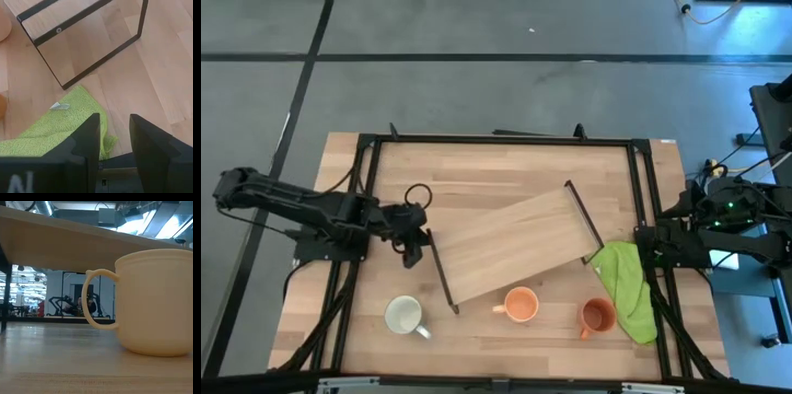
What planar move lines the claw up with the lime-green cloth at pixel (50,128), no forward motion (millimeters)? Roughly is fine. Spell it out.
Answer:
Ninety-six millimetres left and one hundred six millimetres down.
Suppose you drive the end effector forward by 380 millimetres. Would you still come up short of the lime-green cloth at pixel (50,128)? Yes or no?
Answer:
No.
